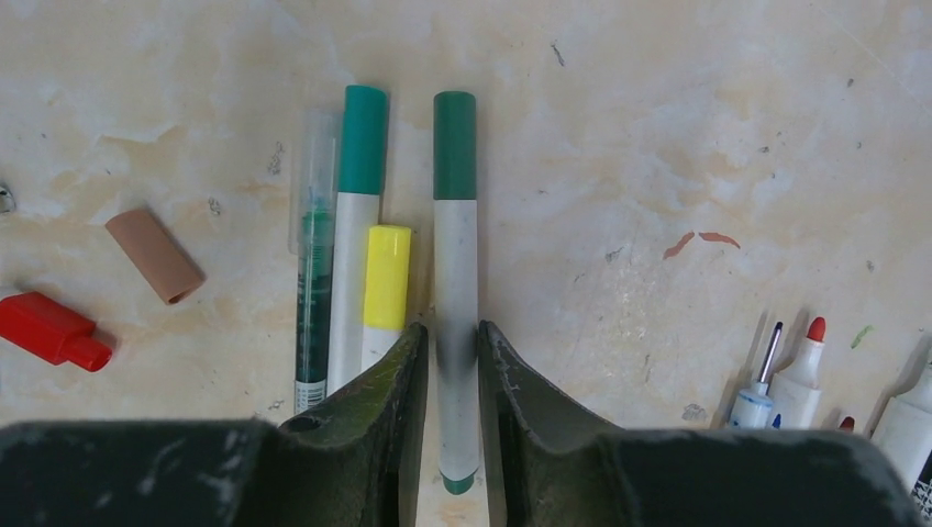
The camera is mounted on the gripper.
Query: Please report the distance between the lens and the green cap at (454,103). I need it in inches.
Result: 5.3in
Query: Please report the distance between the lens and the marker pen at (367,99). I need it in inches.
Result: 5.3in
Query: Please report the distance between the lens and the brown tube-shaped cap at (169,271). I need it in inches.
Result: 5.8in
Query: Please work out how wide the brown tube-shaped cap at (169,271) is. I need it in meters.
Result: 0.013m
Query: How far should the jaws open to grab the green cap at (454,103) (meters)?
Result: 0.012m
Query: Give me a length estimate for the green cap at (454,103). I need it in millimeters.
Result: 30mm
